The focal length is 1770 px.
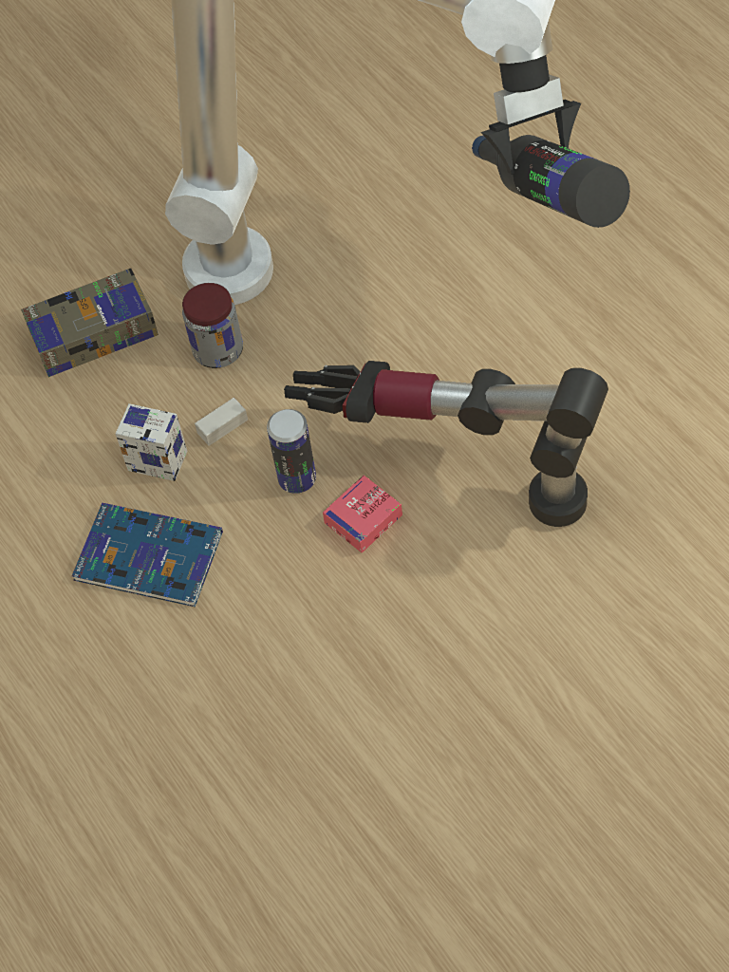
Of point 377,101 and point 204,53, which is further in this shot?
point 377,101

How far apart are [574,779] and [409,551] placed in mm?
385

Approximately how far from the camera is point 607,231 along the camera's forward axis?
103.12 inches

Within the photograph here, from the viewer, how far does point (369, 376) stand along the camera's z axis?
233.8 cm

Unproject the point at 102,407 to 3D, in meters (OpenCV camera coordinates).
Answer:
(-0.371, -0.111, 2.515)

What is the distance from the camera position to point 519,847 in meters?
2.122

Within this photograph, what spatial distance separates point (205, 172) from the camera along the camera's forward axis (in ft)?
7.832

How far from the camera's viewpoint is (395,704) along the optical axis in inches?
87.96

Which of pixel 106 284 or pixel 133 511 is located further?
pixel 106 284

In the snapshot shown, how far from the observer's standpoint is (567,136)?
2236mm

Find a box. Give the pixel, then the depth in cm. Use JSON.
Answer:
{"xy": [363, 514], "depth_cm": 235.4}

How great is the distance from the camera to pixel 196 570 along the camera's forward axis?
2347 mm

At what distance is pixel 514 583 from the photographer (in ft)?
7.594

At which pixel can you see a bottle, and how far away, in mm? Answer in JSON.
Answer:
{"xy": [561, 178], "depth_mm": 2132}

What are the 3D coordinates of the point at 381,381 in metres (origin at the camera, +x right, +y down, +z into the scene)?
(0.022, -0.137, 2.312)

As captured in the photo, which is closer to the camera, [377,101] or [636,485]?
[636,485]

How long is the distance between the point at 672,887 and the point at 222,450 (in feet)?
2.799

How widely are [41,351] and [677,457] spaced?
0.900m

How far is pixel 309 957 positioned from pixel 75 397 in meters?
0.890
